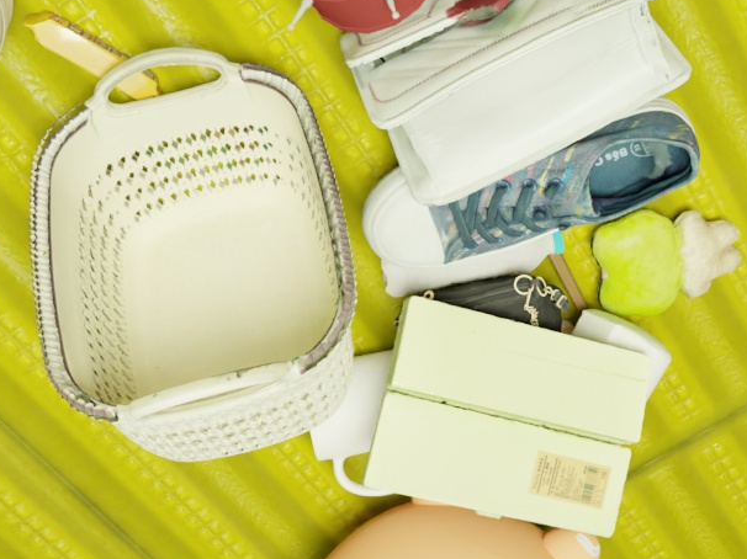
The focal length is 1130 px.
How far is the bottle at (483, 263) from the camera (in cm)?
84.4
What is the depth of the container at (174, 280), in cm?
70.8
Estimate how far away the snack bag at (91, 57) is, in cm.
74.3
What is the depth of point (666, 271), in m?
0.853
